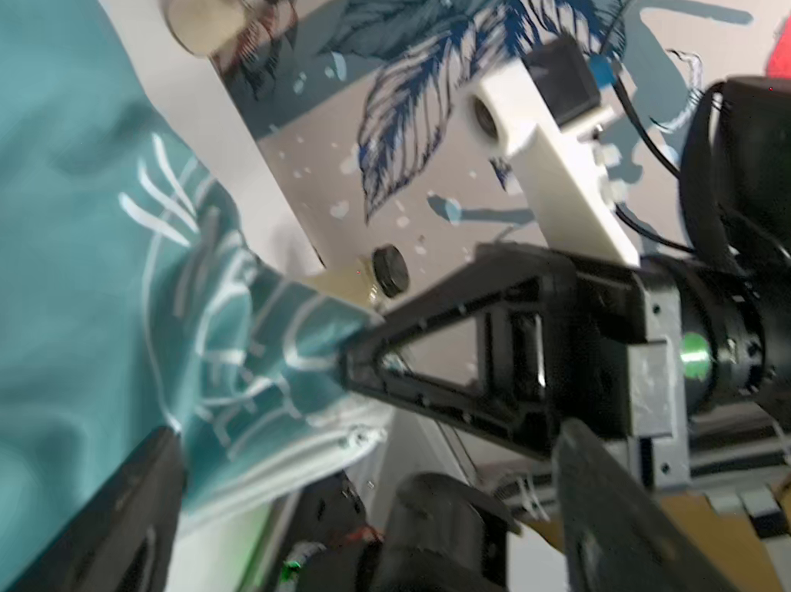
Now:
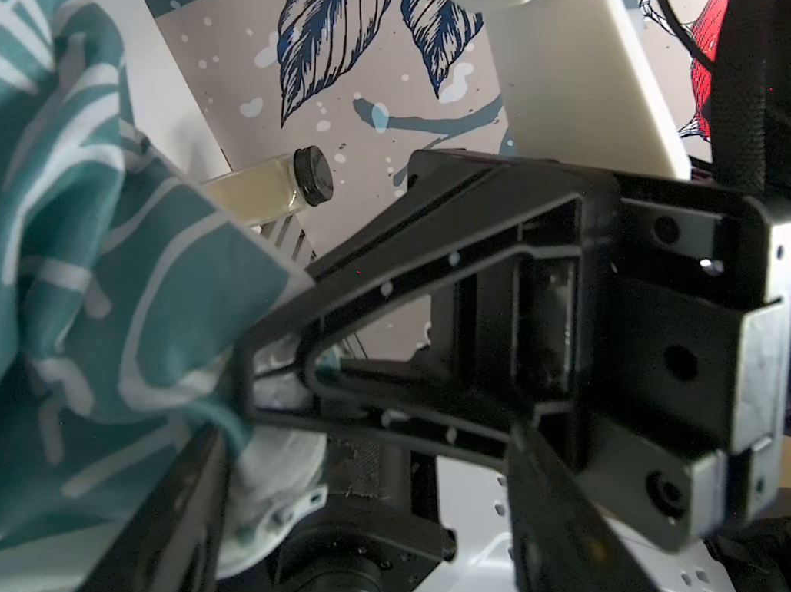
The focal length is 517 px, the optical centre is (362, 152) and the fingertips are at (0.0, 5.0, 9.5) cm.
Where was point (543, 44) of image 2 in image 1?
[531, 177]
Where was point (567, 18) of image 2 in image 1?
[538, 163]
